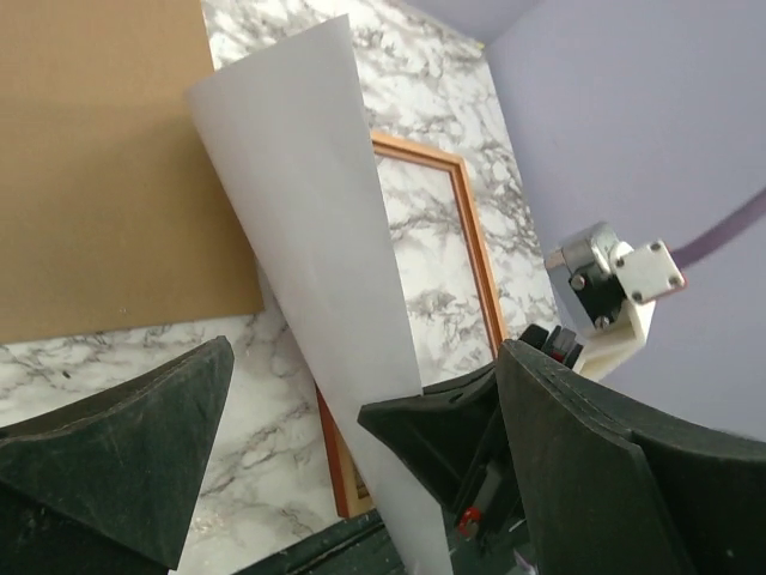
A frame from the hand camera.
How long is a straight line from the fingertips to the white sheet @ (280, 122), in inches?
6.8 inches, roughly.
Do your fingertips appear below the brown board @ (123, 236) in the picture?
Yes.
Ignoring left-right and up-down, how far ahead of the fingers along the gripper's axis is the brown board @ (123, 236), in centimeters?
Approx. 19.8 centimeters.
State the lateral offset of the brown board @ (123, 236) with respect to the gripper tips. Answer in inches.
For the brown board @ (123, 236): 8.2 inches to the left.
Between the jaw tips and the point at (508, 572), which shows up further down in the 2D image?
The point at (508, 572) is further down in the 2D image.
